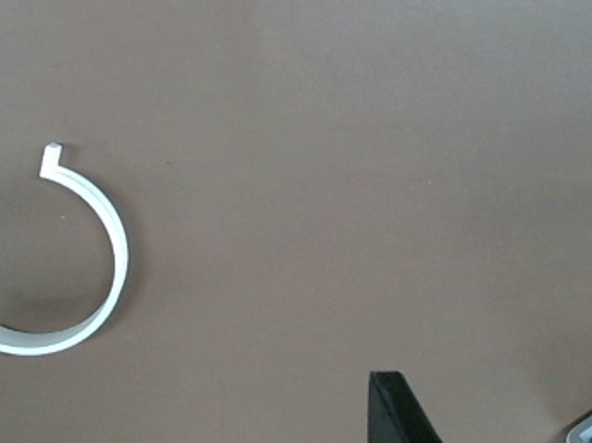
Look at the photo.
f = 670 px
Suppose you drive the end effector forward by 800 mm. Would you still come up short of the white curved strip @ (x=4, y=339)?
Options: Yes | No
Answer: No
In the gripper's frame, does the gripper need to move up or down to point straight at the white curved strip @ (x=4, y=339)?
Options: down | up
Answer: down
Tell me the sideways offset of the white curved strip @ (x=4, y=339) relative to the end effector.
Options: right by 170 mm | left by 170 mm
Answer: left by 170 mm
